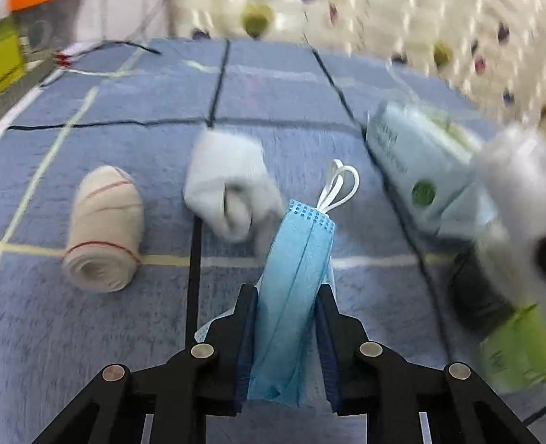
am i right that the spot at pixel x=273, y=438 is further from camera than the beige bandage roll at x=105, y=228 no
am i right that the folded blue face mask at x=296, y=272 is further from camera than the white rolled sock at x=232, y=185 no
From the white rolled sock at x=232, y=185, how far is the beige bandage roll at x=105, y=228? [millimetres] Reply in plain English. A straight line from the white rolled sock at x=232, y=185 to the beige bandage roll at x=105, y=228 would be 78 mm long.
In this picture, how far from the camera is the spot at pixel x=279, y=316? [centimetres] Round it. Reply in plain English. The range from the camera to the spot at pixel x=279, y=316 is 11 cm.
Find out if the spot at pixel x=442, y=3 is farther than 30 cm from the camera yes
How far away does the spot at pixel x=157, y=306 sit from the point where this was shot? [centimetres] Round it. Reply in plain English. In this image, the depth of the spot at pixel x=157, y=306 is roughly 16 cm.
